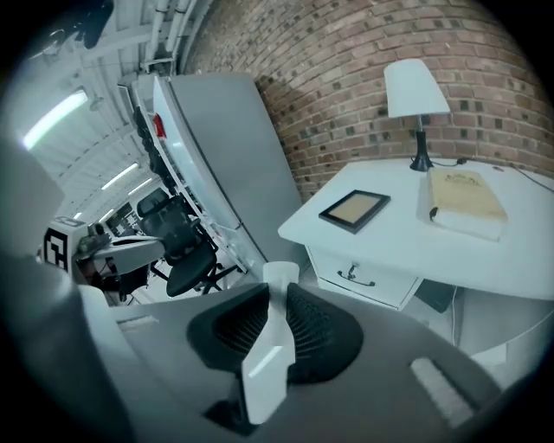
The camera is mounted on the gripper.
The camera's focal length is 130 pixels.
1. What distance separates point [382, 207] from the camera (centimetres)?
Roughly 25.3 cm from the viewpoint.
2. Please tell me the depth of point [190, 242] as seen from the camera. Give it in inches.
About 46.4 in.
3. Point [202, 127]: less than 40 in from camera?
yes
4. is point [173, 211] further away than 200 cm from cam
no
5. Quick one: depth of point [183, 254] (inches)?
Approximately 45.2 in.
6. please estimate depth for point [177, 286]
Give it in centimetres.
The camera is 81.2 cm from point [177, 286].
